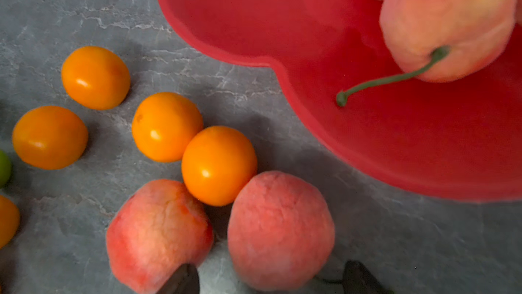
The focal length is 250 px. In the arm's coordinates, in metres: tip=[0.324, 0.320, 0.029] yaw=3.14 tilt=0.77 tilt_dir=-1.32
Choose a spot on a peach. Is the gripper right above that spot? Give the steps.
Peach: pixel (158, 233)
Going straight down, the gripper lands at: (271, 275)
Offset right in the picture ≈ -0.038 m
Offset up in the picture ≈ 0.014 m
Picture right, in the arm's axes = (cos(yaw), sin(yaw)) = (cos(3.14), sin(3.14)) = (-1.000, 0.002)
Picture up, in the arm's axes = (-sin(yaw), cos(yaw)) = (-0.002, -1.000)
Move = offset right · picture right + offset up · picture up = -0.038 · (-1.000, 0.002) + 0.014 · (-0.002, -1.000) = (0.038, -0.014) m
Target = tip + move = (0.324, 0.320) + (0.038, -0.014) = (0.362, 0.306) m
Length of the move = √(0.038² + (-0.014)²) = 0.040 m
Lined up (within 0.02 m)? 0.040 ≥ 0.02, so no
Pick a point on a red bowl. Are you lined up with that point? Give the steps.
Red bowl: pixel (495, 135)
Going straight down, the gripper lands at: (271, 275)
Offset right in the picture ≈ 0.070 m
Offset up in the picture ≈ 0.042 m
Picture right, in the arm's axes = (cos(yaw), sin(yaw)) = (cos(3.14), sin(3.14)) = (-1.000, 0.002)
Picture up, in the arm's axes = (-sin(yaw), cos(yaw)) = (-0.002, -1.000)
Move = offset right · picture right + offset up · picture up = 0.070 · (-1.000, 0.002) + 0.042 · (-0.002, -1.000) = (-0.070, -0.042) m
Target = tip + move = (0.324, 0.320) + (-0.070, -0.042) = (0.254, 0.278) m
Length of the move = √((-0.070)² + (-0.042)²) = 0.082 m
Lined up (within 0.02 m)? 0.082 ≥ 0.02, so no
